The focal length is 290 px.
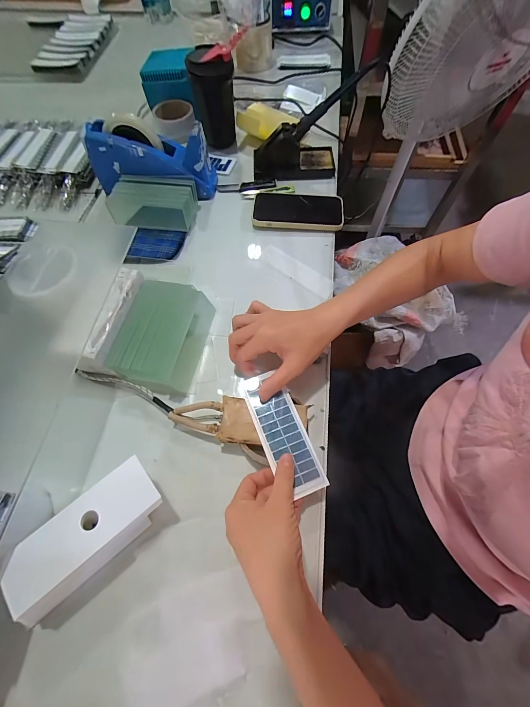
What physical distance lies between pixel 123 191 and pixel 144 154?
72 mm

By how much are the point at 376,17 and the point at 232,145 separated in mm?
710

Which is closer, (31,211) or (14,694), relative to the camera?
(14,694)

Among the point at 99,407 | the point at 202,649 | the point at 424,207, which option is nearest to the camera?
the point at 202,649

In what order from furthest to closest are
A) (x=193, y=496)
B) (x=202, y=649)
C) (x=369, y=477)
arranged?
(x=369, y=477), (x=193, y=496), (x=202, y=649)

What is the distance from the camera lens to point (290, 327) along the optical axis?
33.4cm

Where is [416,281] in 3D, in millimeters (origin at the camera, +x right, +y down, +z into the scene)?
(202, -95, 383)

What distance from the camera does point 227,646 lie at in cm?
26.9

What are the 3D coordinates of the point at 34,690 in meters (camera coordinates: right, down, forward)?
(-0.217, 0.317, 0.271)

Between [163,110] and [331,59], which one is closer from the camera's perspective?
[163,110]

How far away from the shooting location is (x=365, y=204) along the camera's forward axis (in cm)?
123.0

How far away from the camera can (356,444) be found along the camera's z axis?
457 mm

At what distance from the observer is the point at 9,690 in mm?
272

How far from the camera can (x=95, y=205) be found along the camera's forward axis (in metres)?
0.557

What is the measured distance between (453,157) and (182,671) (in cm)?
162.0

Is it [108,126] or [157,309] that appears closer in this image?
[157,309]

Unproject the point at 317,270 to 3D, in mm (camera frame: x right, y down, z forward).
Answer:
(87, -137, 477)

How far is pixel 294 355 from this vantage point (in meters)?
0.330

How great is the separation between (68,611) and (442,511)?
426 mm

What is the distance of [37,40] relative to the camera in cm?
83.7

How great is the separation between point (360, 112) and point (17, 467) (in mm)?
1366

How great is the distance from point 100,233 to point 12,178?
33.1cm

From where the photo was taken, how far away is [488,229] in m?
0.290
